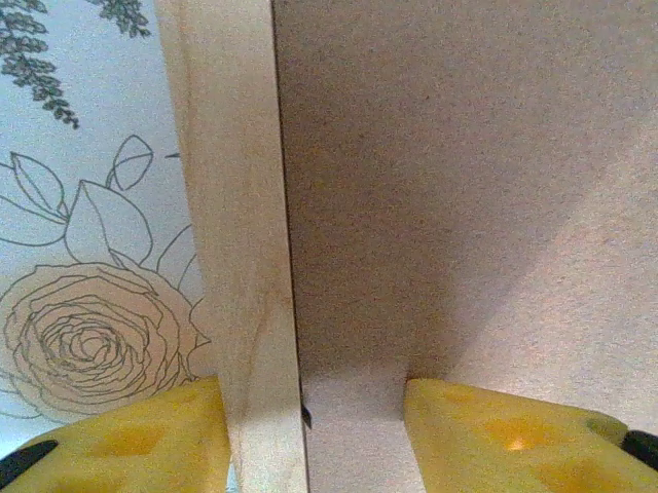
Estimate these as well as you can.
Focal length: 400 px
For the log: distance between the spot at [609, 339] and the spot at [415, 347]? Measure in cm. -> Somewhere around 5.2 centimetres.
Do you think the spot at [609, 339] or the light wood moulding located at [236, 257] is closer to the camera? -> It's the light wood moulding located at [236, 257].
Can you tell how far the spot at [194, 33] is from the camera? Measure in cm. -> It's 5.9 centimetres away.
